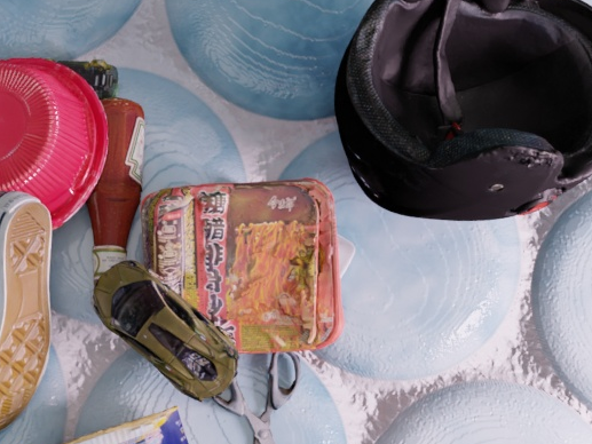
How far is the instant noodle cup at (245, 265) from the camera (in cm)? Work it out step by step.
Endpoints: (145, 255), (350, 255)
Actual size ~ 19.8 cm
Size in pixels = 350 - 145 = 205 px
Focal length ~ 1050 px
Depth = focal length * actual size / size in pixels = 1050 * 19.8 / 205 = 101.4 cm
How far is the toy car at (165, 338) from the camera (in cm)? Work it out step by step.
Endpoints: (98, 274), (231, 385)
Actual size ~ 16.1 cm
Size in pixels = sqrt((231 - 98)**2 + (385 - 274)**2) = 173 px
Depth = focal length * actual size / size in pixels = 1050 * 16.1 / 173 = 97.7 cm
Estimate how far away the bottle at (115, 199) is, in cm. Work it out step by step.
Endpoints: (125, 98), (98, 280)
Actual size ~ 18.3 cm
Size in pixels = sqrt((125 - 98)**2 + (280 - 98)**2) = 184 px
Depth = focal length * actual size / size in pixels = 1050 * 18.3 / 184 = 104.4 cm
